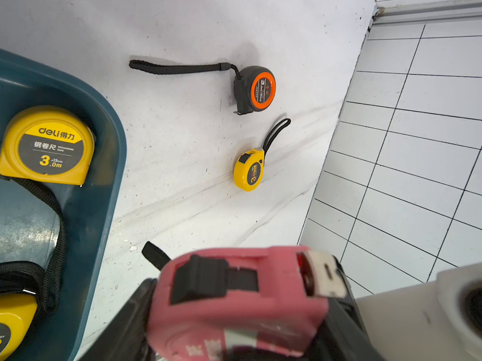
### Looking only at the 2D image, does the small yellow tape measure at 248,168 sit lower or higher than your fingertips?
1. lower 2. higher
2

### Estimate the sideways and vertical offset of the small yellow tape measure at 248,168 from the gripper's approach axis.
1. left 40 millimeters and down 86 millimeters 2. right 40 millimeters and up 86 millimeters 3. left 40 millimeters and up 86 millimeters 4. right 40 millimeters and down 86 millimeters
4

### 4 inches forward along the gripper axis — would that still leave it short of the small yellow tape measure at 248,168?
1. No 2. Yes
2

